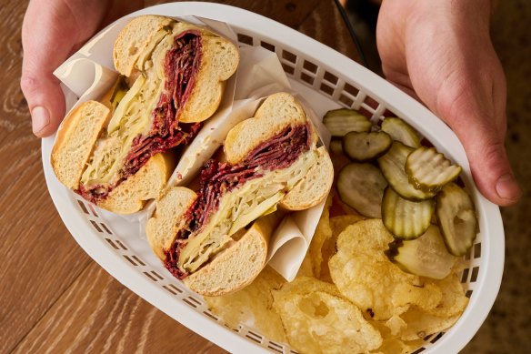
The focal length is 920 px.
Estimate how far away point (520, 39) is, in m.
0.640
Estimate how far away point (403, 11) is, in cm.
54.7
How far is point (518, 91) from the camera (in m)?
0.635
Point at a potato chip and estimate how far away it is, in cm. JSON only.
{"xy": [323, 319], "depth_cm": 50.3}
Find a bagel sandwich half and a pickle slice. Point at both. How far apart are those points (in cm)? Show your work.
Bagel sandwich half: pixel (241, 198), depth ≈ 49.7 cm
Pickle slice: pixel (423, 255), depth ≈ 49.6 cm
Difference in the image plane ≈ 10.3 cm
Depth difference = 49.7 - 49.6 = 0.1 cm
Total distance = √(difference in the image plane² + depth difference²) = √(10.3² + 0.1²) = 10.3 cm
